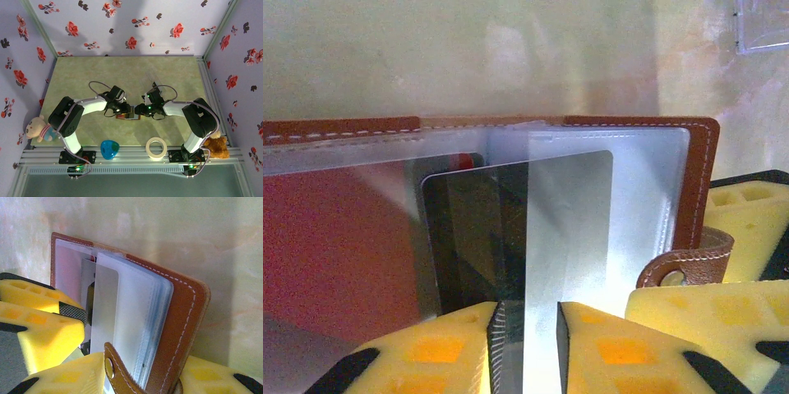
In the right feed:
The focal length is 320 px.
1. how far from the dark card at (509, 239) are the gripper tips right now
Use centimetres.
2 centimetres
